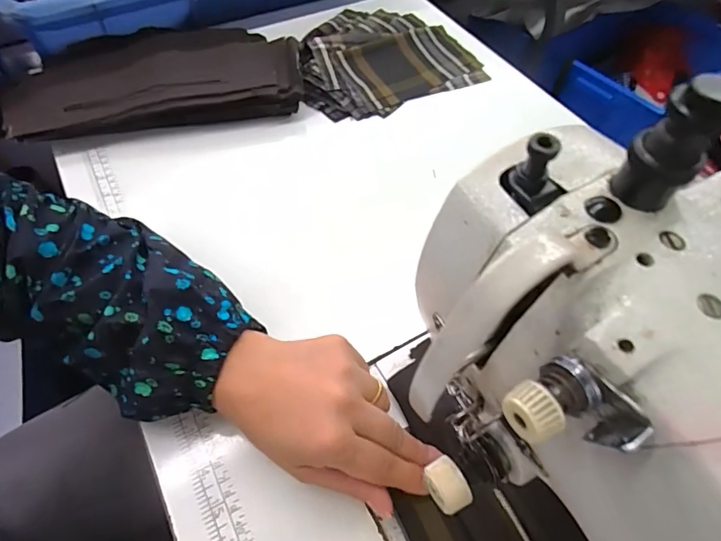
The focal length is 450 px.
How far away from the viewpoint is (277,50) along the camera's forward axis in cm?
53.1

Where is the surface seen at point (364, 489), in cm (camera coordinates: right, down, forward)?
(0.3, 13.2, 27.3)

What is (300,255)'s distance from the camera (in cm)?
55.8

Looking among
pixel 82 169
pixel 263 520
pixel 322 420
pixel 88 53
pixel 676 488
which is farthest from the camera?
pixel 88 53

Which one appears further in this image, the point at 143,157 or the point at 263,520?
the point at 143,157

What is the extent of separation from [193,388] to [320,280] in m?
0.294

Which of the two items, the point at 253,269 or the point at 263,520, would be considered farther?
the point at 253,269

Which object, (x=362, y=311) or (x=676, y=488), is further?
(x=362, y=311)

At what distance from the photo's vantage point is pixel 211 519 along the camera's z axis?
0.944ft

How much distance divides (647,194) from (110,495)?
0.474 m

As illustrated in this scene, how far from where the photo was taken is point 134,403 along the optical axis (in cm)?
28.4

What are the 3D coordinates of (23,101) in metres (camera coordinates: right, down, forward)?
(-0.355, -0.178, 0.475)

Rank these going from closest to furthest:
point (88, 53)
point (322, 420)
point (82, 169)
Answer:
point (322, 420), point (82, 169), point (88, 53)

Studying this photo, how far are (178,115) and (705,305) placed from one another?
48.3 centimetres

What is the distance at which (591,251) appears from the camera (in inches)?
5.11

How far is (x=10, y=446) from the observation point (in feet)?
1.494

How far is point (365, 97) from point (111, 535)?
1.626 ft

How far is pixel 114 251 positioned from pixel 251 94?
248 millimetres

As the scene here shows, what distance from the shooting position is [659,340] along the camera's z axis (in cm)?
11.8

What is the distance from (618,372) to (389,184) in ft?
1.412

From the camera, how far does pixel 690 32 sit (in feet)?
3.730

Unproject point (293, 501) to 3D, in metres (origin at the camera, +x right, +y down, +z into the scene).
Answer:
(-0.043, 0.151, 0.295)

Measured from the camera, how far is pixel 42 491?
419mm
